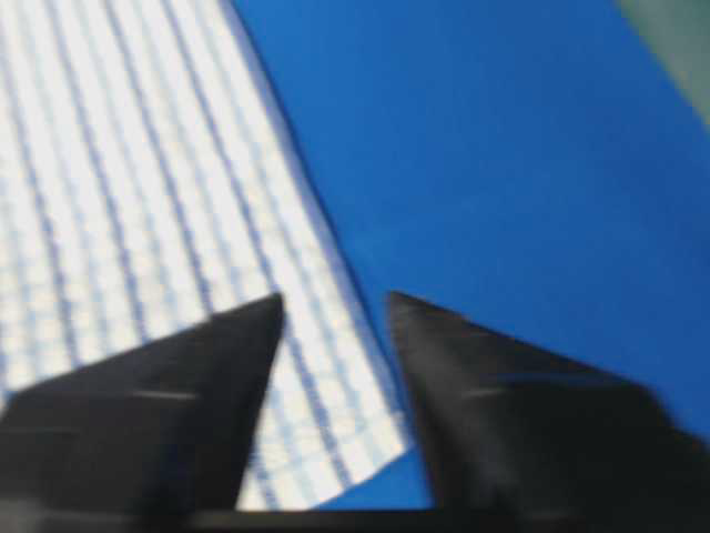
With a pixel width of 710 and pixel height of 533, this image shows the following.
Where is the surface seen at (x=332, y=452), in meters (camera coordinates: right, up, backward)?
(-0.007, -0.064, -0.264)

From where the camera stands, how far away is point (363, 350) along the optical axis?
282 mm

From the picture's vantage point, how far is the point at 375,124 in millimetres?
331

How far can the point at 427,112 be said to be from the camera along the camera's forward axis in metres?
0.336

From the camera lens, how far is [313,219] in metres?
0.307

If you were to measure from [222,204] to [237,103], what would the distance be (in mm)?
55

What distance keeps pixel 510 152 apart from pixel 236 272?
0.135 m

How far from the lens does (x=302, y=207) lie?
310mm

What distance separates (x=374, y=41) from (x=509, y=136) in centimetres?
8.4

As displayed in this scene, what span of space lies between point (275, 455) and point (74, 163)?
0.516 ft

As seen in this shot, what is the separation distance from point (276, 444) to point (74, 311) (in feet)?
0.317

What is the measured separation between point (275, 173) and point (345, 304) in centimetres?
7.0

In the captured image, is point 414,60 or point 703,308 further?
point 414,60

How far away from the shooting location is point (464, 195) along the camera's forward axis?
1.035 feet

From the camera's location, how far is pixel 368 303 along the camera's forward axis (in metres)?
0.291

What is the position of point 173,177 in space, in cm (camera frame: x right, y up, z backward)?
(-7.7, 4.4, -31.4)

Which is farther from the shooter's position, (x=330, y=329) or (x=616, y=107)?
(x=616, y=107)

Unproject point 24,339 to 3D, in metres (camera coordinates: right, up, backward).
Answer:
(-0.126, -0.024, -0.278)

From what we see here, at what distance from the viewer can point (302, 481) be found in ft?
0.849

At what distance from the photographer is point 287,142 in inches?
12.77

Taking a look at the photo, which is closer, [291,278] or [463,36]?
[291,278]
